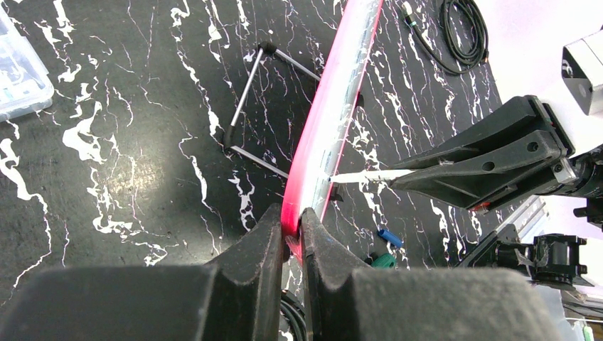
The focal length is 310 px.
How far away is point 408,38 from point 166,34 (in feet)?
1.43

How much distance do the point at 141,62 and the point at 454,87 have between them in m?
0.58

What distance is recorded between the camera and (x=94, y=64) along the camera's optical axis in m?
0.29

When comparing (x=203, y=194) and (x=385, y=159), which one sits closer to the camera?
(x=203, y=194)

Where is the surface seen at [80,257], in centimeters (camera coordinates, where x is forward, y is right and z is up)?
(26.2, -18.6, -7.3)

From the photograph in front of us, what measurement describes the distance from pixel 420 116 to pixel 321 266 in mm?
541

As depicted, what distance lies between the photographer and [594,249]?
18.92 inches

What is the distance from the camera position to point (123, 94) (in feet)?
0.98

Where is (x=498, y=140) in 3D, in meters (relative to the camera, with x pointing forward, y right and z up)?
(0.257, 0.171, 0.028)

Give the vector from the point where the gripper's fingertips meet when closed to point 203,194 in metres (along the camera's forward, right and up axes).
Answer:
(0.177, -0.096, -0.004)

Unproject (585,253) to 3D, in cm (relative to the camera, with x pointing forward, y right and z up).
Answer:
(48.6, 46.4, -12.9)

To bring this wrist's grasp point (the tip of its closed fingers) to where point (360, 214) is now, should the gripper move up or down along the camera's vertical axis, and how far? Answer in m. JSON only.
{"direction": "down", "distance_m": 0.041}

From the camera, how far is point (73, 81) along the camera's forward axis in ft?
0.91

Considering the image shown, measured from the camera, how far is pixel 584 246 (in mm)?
490

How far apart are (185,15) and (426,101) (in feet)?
1.42

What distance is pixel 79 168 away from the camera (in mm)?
271

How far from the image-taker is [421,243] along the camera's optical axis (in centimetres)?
50.4

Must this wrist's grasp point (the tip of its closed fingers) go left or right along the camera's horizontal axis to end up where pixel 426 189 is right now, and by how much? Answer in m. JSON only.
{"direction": "right", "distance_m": 0.125}

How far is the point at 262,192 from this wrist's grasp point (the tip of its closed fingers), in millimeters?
219

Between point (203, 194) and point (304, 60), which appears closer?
point (203, 194)

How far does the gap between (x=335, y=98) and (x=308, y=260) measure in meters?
0.07

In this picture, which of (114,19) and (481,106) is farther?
(481,106)

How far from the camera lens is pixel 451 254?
0.54 meters

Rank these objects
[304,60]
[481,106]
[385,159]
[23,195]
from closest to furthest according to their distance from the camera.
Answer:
[23,195]
[304,60]
[385,159]
[481,106]

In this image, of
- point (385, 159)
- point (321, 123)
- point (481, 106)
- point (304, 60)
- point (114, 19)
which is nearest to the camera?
point (321, 123)

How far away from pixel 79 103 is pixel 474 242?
65.7 centimetres

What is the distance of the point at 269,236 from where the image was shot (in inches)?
3.86
